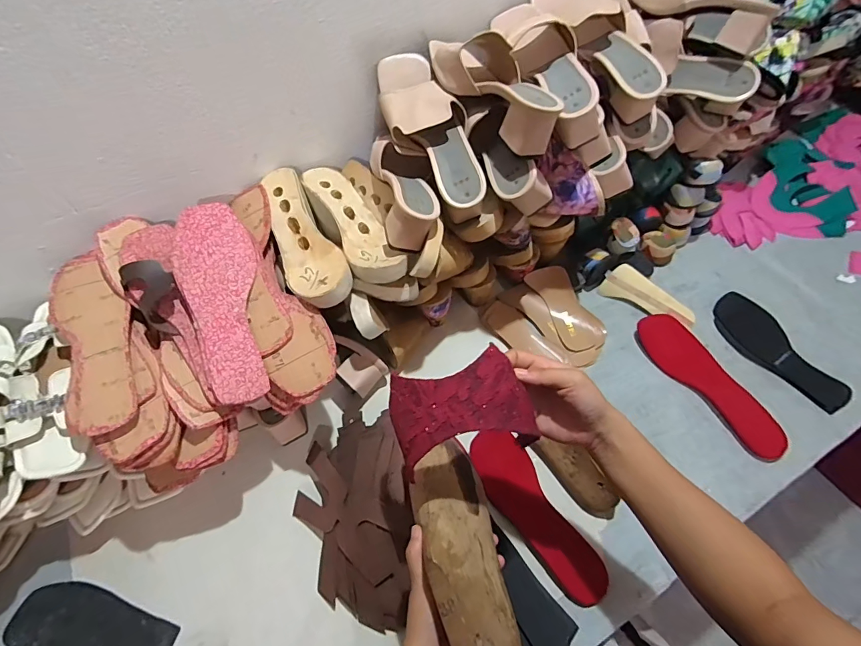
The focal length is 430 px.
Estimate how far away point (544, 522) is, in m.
0.548
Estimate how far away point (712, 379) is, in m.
0.628
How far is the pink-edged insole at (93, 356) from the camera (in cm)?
49.7
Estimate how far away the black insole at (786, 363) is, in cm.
66.7
